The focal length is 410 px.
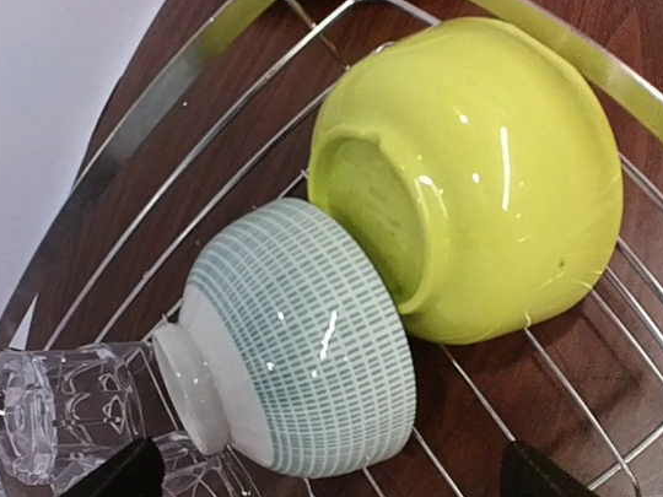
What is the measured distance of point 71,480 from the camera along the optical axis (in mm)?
117

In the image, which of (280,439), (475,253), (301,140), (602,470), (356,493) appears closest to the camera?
(475,253)

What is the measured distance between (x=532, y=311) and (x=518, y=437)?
0.09 metres

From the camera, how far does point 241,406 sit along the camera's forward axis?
11.5 centimetres

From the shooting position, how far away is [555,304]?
106 mm

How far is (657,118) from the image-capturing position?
70 mm

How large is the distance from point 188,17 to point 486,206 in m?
0.37

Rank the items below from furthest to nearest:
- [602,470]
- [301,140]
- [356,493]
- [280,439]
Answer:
1. [301,140]
2. [356,493]
3. [602,470]
4. [280,439]

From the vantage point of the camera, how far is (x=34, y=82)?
0.32 m

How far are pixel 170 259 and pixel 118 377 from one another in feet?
0.36

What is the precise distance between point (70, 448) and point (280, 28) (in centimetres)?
29.3

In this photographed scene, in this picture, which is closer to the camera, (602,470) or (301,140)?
(602,470)

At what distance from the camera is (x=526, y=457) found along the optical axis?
0.264 feet

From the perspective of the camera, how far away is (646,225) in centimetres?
15.1

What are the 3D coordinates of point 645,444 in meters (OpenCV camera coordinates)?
(0.118, 0.073, 0.112)

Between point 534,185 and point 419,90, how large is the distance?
3.6cm

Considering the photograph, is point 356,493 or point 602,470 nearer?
point 602,470

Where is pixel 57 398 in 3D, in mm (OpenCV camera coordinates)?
(-120, 65, 145)

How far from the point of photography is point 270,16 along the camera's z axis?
28.4cm

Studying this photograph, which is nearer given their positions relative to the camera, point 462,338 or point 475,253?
point 475,253

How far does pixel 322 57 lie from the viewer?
0.822ft

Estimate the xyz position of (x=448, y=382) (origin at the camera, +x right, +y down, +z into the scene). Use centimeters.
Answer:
(5.4, 6.2, 17.9)

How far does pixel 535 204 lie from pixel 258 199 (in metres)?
0.19
